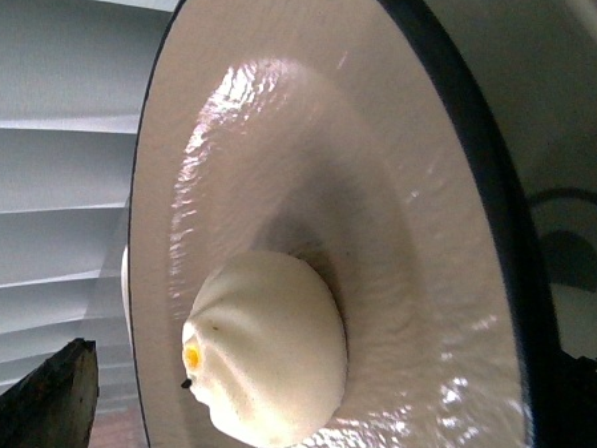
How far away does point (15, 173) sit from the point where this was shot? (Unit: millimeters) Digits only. 407
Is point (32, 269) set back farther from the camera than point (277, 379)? Yes.
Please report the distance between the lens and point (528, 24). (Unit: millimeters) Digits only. 119
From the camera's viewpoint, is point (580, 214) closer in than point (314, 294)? Yes.
